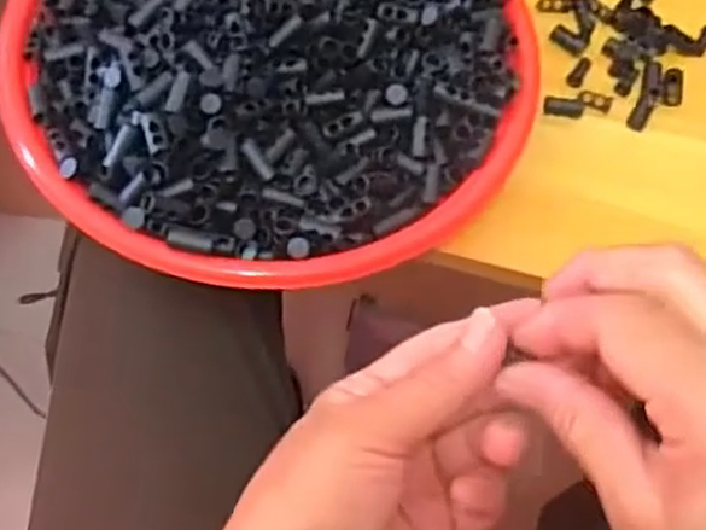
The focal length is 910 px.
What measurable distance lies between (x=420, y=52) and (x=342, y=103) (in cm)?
4.3

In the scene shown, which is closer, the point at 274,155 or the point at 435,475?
the point at 435,475

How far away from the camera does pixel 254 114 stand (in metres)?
0.39

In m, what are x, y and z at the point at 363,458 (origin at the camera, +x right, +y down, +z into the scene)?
(0.003, 0.059, 0.281)

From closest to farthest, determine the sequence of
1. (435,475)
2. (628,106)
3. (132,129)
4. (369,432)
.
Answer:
(369,432)
(435,475)
(132,129)
(628,106)

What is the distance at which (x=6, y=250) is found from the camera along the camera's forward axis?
37.43 inches

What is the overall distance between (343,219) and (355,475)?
12.8 cm

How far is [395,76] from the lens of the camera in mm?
402

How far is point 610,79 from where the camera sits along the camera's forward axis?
17.51 inches

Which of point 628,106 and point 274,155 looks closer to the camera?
point 274,155

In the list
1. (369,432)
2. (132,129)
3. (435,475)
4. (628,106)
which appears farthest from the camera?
(628,106)

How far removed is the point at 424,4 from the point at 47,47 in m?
0.17

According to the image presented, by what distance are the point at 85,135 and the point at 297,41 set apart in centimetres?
10.1

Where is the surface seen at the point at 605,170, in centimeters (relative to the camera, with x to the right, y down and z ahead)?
(11.9, -4.5, 42.7)

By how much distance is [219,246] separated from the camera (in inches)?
14.38

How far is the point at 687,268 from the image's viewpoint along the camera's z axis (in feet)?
0.86

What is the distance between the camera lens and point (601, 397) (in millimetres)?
279

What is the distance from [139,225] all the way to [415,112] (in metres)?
0.13

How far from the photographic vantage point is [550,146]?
1.399ft

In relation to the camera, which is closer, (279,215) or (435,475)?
(435,475)

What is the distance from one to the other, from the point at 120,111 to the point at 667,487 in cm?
25.5

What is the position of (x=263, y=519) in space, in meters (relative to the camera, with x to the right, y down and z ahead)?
(-0.027, 0.077, 0.277)

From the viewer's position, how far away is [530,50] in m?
0.42
